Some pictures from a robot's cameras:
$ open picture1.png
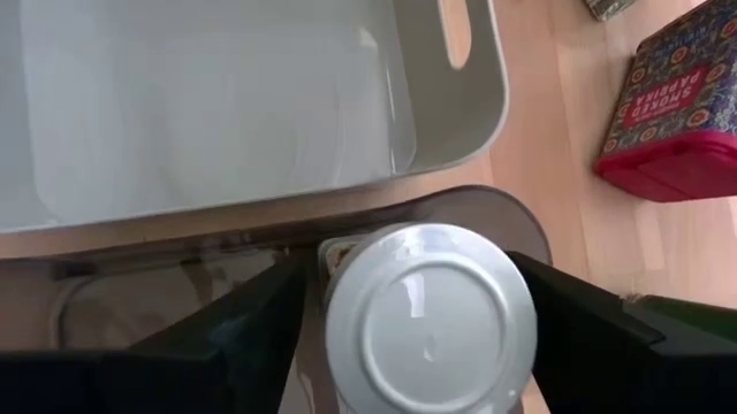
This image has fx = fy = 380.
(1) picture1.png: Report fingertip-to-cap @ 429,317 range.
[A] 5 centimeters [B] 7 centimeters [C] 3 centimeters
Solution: C
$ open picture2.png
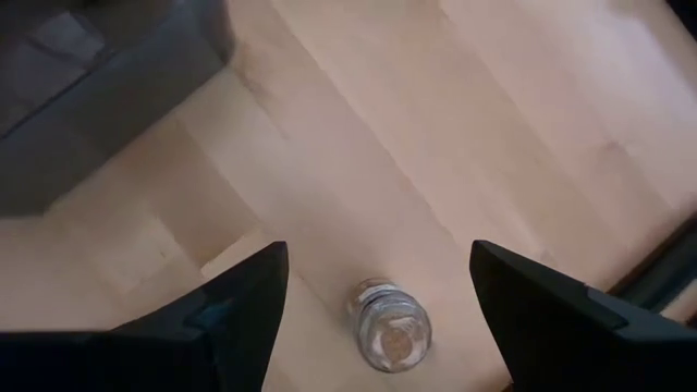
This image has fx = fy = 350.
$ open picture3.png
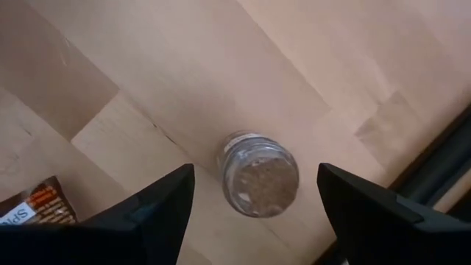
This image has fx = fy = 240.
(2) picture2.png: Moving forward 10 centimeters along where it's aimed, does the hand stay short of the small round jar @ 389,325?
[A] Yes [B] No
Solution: B
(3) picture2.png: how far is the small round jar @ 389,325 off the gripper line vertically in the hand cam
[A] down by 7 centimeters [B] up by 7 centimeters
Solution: A
